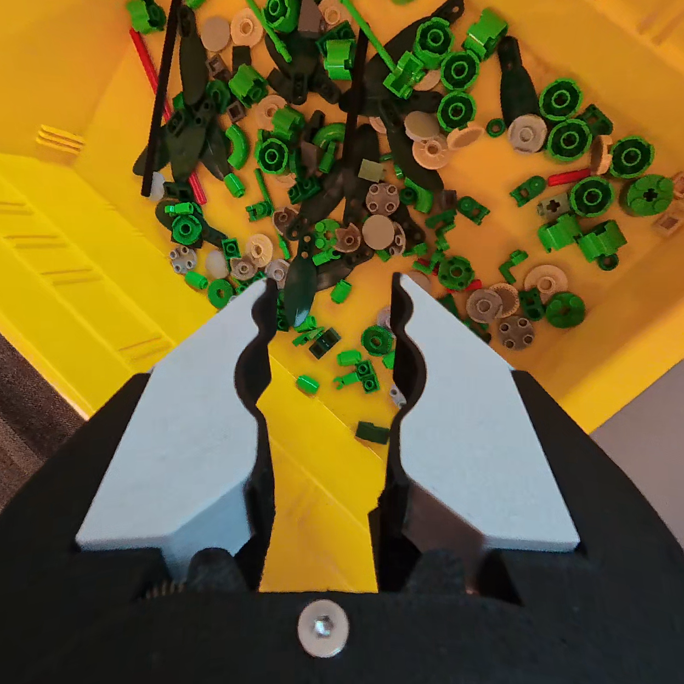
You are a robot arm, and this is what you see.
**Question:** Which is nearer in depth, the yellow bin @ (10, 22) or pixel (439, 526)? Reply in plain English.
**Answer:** Comparing the yellow bin @ (10, 22) with pixel (439, 526), the nearer to the camera is pixel (439, 526).

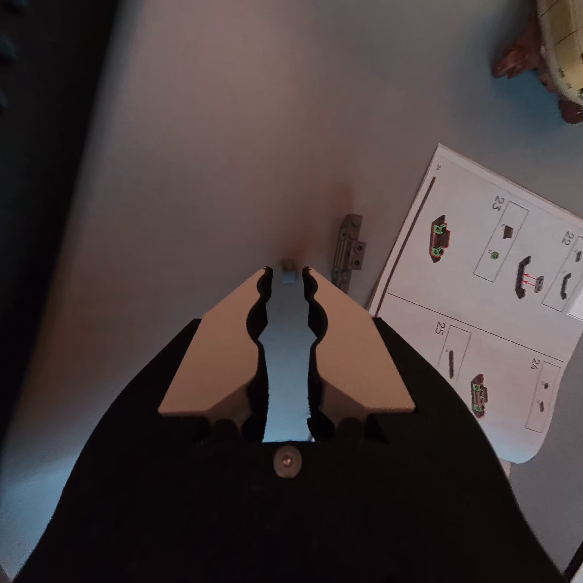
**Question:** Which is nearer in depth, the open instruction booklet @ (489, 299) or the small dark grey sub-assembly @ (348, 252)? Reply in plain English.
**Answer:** Comparing the open instruction booklet @ (489, 299) with the small dark grey sub-assembly @ (348, 252), the nearer to the camera is the small dark grey sub-assembly.

